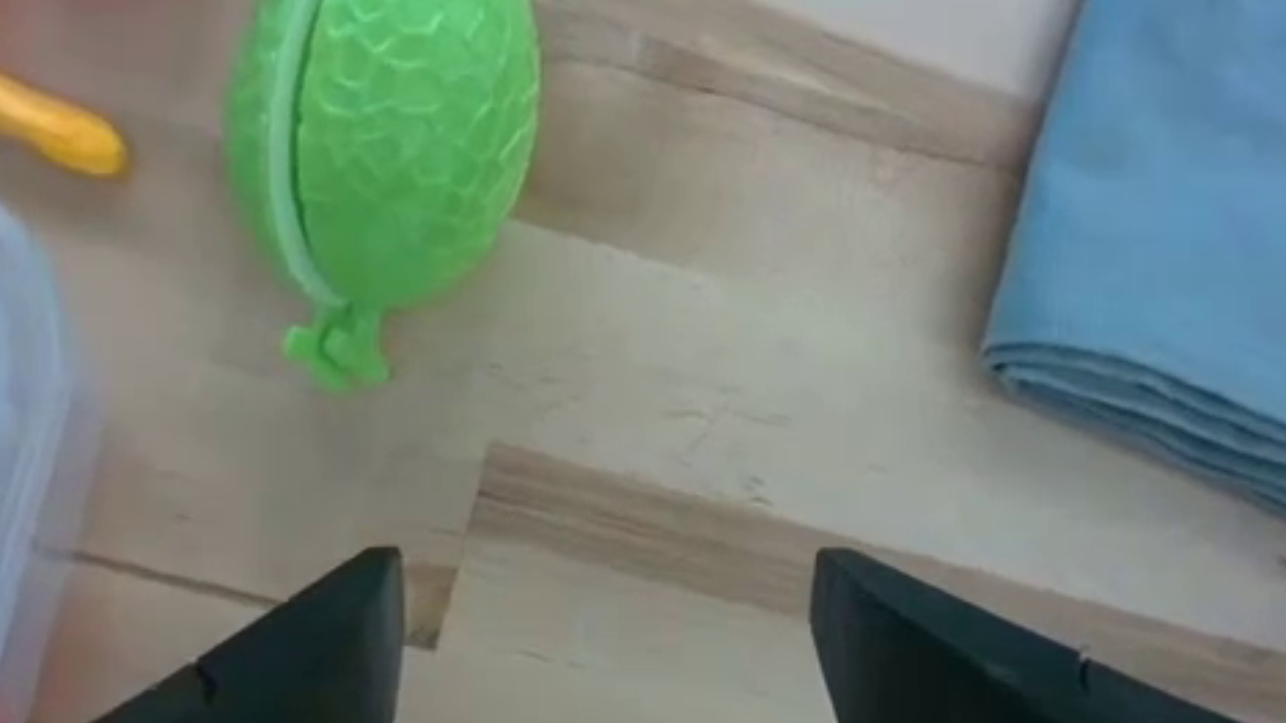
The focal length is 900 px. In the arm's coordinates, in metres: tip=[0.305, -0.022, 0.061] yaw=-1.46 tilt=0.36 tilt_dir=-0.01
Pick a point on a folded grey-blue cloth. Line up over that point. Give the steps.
Folded grey-blue cloth: at (1240, 246)
Going straight down, the gripper lands at: (587, 523)
Error right in the image ≈ 0.135 m
Error up in the image ≈ 0.057 m
Image right, in the arm's axes = (cos(yaw), sin(yaw)) = (cos(-1.46), sin(-1.46)) = (0.111, -0.994)
Image up, in the arm's axes = (-sin(yaw), cos(yaw)) = (0.994, 0.111)
Move = error right * image right + error up * image up = 0.135 * (0.111, -0.994) + 0.057 * (0.994, 0.111) = (0.072, -0.128) m
Goal = tip + move = (0.305, -0.022) + (0.072, -0.128) = (0.377, -0.150) m
Distance to move = sqrt(0.072^2 + (-0.128)^2) = 0.147 m
Lined up already (within 0.02 m)? 0.147 >= 0.02, so no
